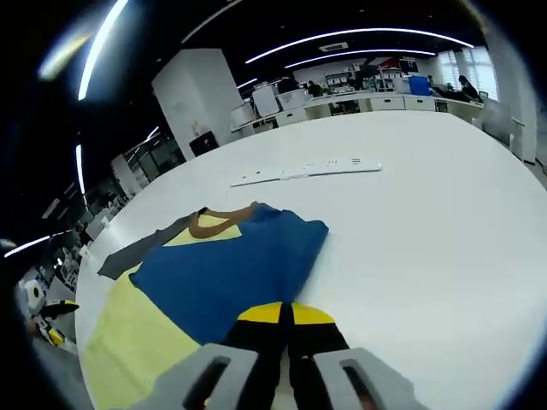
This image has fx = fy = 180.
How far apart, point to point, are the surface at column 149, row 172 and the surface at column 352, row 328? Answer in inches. 227.2 inches
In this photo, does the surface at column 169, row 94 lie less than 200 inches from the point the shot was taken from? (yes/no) Yes
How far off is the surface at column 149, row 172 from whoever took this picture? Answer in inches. 161.3 inches
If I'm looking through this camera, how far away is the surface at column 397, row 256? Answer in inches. 5.2 inches
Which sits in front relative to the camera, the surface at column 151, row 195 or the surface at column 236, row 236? The surface at column 236, row 236
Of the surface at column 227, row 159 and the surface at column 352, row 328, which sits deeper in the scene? The surface at column 227, row 159
